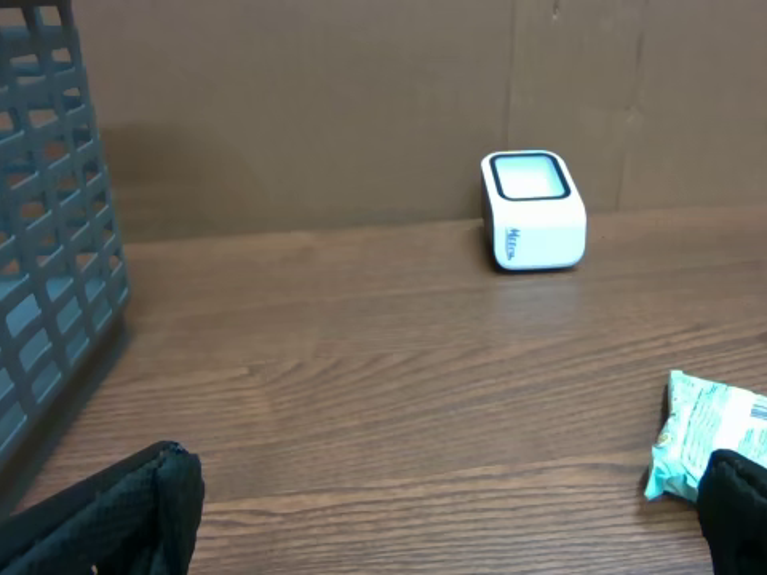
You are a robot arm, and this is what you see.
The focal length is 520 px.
Prompt: Suppose the camera were aimed squarely at the teal packet at (723, 417). Which way, right or left, should it pan to center the white barcode scanner?
A: left
B: right
Response: A: left

Prompt: Is the white barcode scanner neither left of the centre nor in the exact middle of the photo?
A: yes
B: no
Response: A: yes

Prompt: With fake shallow focus locked on the nearest part of the scene, which of the white barcode scanner or the teal packet at (723, 417) would look crisper?
A: the white barcode scanner
B: the teal packet
Response: B: the teal packet

Prompt: Which way should the camera turn, left or right, for the teal packet at (723, 417) to leave the frame before whatever is at the centre of the current view does?
A: left
B: right
Response: A: left

